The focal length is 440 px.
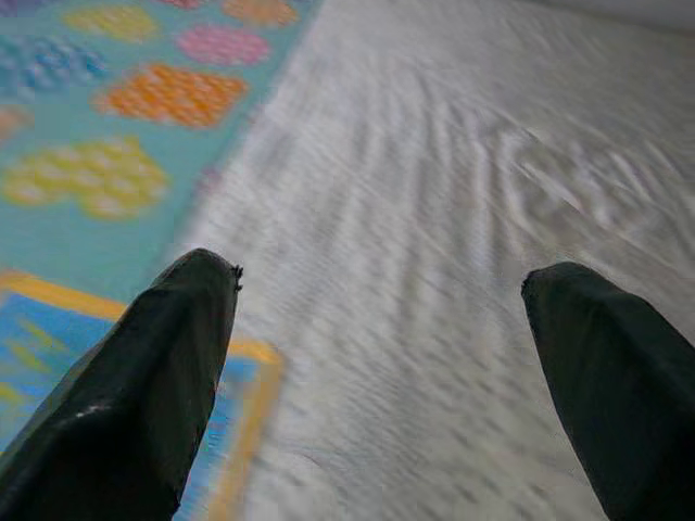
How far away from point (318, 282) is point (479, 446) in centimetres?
15.1

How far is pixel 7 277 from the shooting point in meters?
0.266

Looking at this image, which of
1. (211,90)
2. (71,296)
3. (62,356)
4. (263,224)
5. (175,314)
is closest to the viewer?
(175,314)

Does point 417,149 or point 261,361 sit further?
point 417,149

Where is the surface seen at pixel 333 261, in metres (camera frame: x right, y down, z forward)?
(-0.011, 0.002, 0.343)

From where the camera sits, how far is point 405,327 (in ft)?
1.013

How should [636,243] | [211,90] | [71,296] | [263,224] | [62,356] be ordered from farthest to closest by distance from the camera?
1. [211,90]
2. [636,243]
3. [263,224]
4. [71,296]
5. [62,356]

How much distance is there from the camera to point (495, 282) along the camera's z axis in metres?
0.356

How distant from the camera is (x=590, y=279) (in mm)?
85

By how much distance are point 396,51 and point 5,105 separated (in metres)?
0.526

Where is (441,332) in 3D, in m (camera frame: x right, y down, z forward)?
(0.066, 0.053, 0.311)

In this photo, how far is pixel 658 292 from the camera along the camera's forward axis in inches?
15.00

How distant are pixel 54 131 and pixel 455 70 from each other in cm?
55.1

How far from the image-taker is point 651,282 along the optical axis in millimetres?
389

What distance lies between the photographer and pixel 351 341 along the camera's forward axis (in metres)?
0.294

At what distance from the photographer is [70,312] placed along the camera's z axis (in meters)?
0.259

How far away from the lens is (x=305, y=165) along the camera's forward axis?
1.411 ft

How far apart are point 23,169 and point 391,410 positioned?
1.150ft

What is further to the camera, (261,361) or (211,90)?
(211,90)

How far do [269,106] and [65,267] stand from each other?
0.295 meters

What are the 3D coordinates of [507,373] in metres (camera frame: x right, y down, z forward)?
(0.106, 0.077, 0.294)

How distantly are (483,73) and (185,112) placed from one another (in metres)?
0.471

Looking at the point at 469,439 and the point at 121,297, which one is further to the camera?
the point at 121,297
